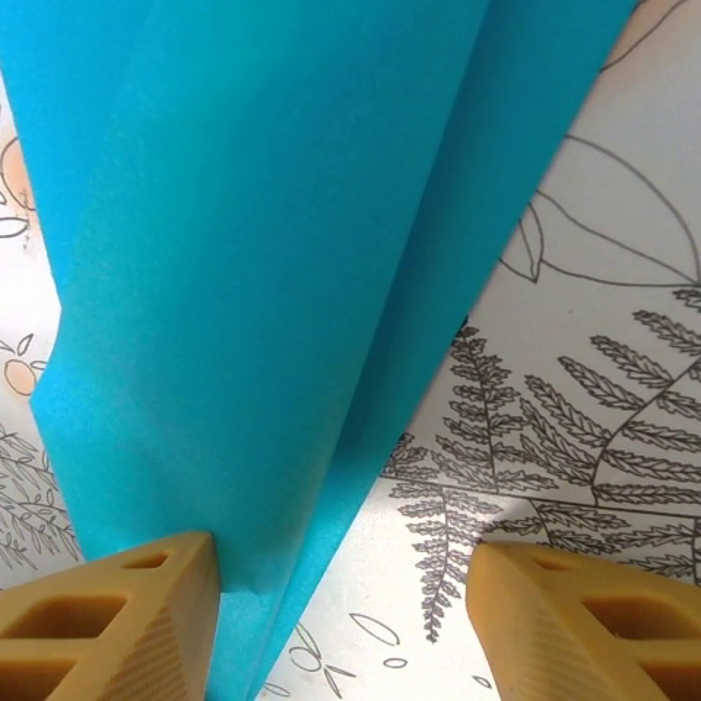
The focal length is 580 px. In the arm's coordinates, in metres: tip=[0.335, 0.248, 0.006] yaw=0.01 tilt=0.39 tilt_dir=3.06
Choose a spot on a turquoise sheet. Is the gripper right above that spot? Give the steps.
Turquoise sheet: at (284, 189)
Where the gripper would land: (364, 542)
Offset right in the image ~ -0.008 m
Offset up in the image ~ 0.059 m
Image right, in the arm's axes = (cos(yaw), sin(yaw)) = (cos(0.01), sin(0.01)) = (1.000, 0.010)
Image up, in the arm's axes = (-sin(yaw), cos(yaw)) = (-0.010, 1.000)
Move = offset right * image right + offset up * image up = -0.008 * (1.000, 0.010) + 0.059 * (-0.010, 1.000) = (-0.009, 0.059) m
Target = tip + move = (0.335, 0.248) + (-0.009, 0.059) = (0.326, 0.307) m
Length of the move = sqrt((-0.009)**2 + 0.059**2) = 0.060 m
Lined up (within 0.02 m)? 0.060 >= 0.02, so no
